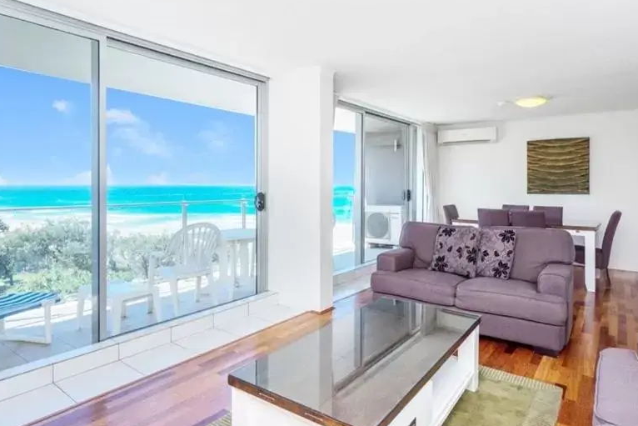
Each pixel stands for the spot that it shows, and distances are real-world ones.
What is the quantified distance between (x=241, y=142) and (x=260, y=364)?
9.97 feet

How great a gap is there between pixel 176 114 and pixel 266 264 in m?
2.23

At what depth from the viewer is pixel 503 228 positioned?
356cm

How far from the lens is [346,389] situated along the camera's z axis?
158 cm

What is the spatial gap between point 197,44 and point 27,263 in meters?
1.97

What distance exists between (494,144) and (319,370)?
588 cm

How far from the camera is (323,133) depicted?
3.58 metres

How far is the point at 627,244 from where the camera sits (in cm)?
534

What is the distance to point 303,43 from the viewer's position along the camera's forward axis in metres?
2.93

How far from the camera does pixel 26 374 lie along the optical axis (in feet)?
7.61

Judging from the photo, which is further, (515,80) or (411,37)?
(515,80)

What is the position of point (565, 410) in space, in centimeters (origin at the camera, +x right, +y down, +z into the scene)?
(134, 107, 207)

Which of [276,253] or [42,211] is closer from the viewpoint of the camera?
[42,211]

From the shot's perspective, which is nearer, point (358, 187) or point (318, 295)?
point (318, 295)

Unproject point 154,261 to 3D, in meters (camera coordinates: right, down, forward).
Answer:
(-1.43, 0.41, 3.45)

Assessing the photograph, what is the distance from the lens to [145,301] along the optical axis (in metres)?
3.41

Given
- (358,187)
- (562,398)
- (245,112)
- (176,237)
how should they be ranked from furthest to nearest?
1. (358,187)
2. (245,112)
3. (176,237)
4. (562,398)

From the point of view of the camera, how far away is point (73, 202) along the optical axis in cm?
283

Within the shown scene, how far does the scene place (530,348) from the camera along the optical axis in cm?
291

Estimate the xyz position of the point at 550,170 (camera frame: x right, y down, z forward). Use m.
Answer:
(3.68, -0.68, 5.86)

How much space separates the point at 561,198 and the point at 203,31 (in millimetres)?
5714

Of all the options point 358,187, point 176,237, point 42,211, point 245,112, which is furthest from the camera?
point 358,187

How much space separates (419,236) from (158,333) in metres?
2.54
